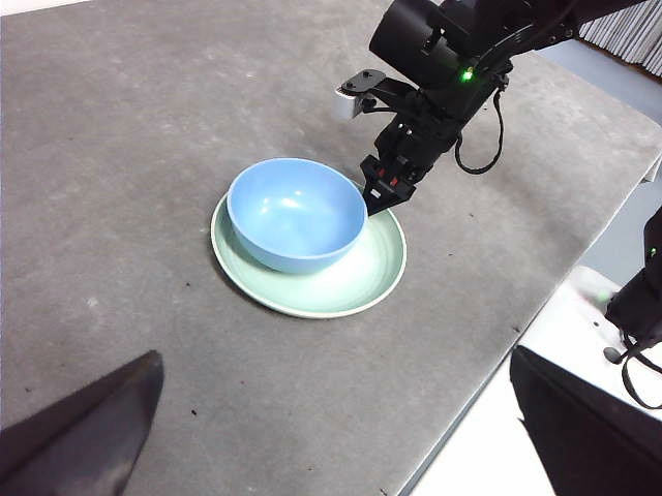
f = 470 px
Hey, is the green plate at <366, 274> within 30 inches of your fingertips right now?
Yes
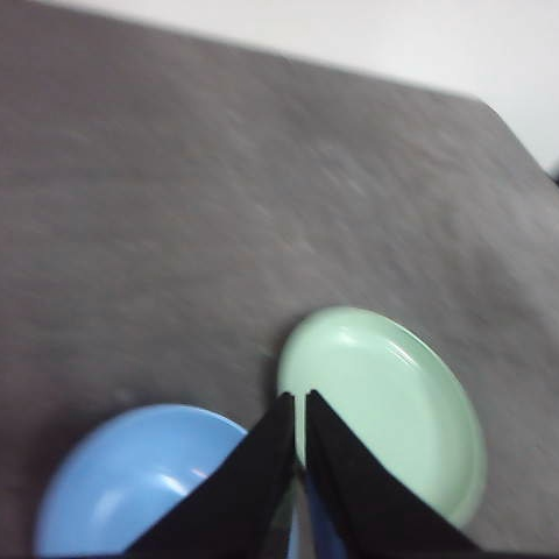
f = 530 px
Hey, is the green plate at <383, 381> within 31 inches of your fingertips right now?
Yes
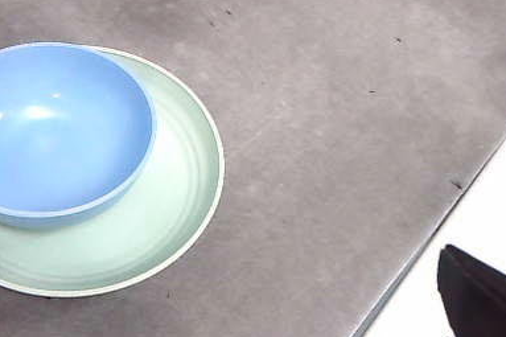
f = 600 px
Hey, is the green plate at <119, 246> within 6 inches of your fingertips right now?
No
